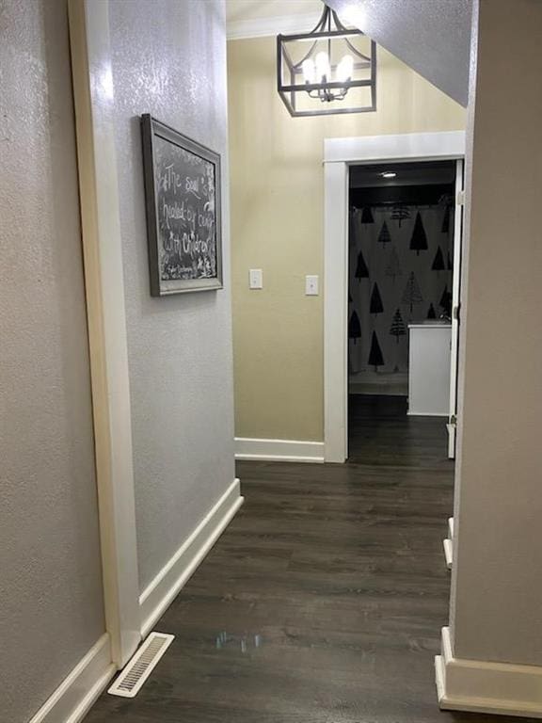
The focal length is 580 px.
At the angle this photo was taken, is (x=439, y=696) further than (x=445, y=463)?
No

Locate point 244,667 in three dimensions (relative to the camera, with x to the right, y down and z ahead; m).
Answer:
(-0.08, 0.96, 1.82)

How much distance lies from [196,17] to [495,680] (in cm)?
262

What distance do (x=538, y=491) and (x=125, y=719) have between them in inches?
50.5

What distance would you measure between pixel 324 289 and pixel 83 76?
7.35 feet

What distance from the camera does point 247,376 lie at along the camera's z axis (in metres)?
3.86

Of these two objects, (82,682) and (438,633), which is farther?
(438,633)

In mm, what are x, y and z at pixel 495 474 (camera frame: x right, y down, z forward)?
(595, 301, 1547)

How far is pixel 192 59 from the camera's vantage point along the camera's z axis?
238 cm

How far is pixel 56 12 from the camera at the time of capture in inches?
58.2

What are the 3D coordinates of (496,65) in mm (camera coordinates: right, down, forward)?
(539, -708, 1396)

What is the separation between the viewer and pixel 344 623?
6.70 feet

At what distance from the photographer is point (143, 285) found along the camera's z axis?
1984 mm

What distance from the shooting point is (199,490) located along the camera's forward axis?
2580mm

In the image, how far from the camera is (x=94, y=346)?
5.42ft

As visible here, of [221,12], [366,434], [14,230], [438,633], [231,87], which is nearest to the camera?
[14,230]

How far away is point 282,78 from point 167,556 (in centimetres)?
242

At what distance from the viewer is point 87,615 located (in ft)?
5.51

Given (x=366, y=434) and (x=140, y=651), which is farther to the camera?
(x=366, y=434)

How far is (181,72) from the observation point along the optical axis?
2.28 m

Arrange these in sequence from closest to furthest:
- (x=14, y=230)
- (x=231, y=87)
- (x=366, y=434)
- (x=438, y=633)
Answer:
(x=14, y=230), (x=438, y=633), (x=231, y=87), (x=366, y=434)

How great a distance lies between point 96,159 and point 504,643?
5.73ft

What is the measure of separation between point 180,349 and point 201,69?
3.95 ft
